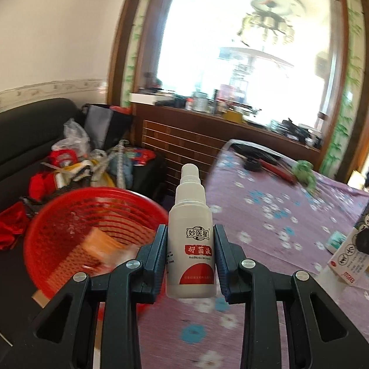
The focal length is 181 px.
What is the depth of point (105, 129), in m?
0.935
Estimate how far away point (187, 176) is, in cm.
13.7
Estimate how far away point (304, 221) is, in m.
0.360
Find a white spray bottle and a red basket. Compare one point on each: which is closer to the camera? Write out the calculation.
White spray bottle: pixel (190, 240), depth ≈ 9.9 cm
Red basket: pixel (75, 237), depth ≈ 25.3 cm
Compare the depths: 9.9 < 25.3
Closer: white spray bottle
